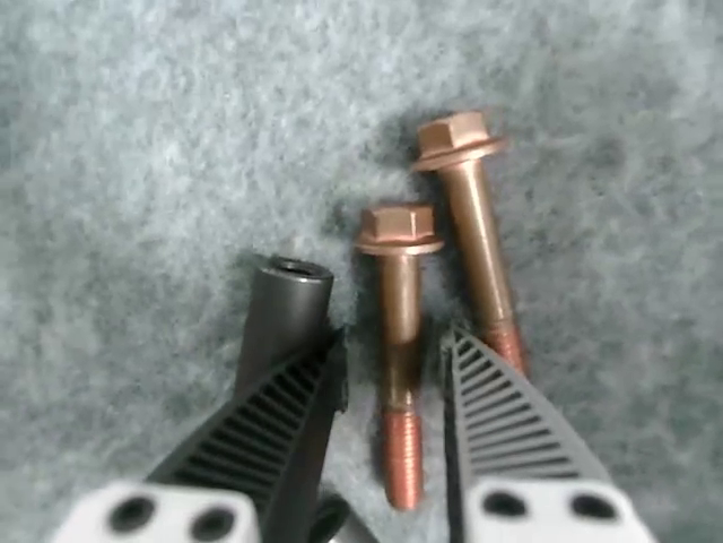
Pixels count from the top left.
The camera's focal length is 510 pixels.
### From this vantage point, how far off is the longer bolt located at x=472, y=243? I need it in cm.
11.2cm

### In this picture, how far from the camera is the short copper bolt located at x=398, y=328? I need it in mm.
116mm

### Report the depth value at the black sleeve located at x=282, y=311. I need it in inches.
4.5in

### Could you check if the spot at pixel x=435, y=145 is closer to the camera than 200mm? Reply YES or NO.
YES

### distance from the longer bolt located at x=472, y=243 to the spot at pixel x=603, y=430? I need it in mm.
57mm

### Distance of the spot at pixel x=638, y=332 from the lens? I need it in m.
0.120m

